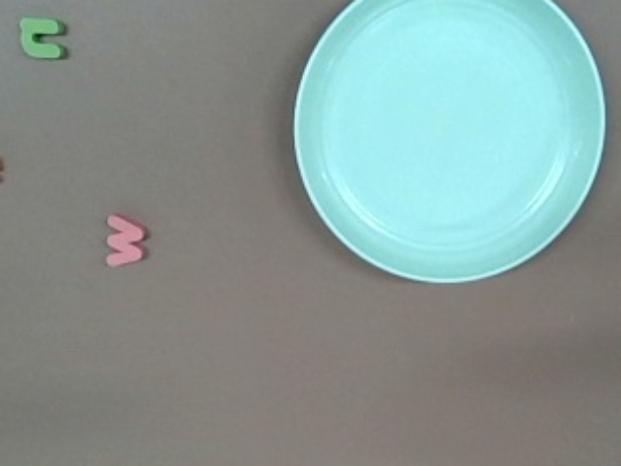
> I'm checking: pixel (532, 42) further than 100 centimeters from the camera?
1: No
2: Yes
1
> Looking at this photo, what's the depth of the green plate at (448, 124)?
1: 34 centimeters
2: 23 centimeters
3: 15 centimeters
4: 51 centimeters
4
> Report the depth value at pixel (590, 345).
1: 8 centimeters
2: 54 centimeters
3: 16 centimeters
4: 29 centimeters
2
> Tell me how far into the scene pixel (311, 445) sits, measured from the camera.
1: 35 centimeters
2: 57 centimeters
2
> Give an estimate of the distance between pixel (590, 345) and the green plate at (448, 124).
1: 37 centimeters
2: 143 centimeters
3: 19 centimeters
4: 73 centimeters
3
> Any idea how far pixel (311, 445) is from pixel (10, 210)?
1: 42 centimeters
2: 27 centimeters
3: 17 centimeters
2
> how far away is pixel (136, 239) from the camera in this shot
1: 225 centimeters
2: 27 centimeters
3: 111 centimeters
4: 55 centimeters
4
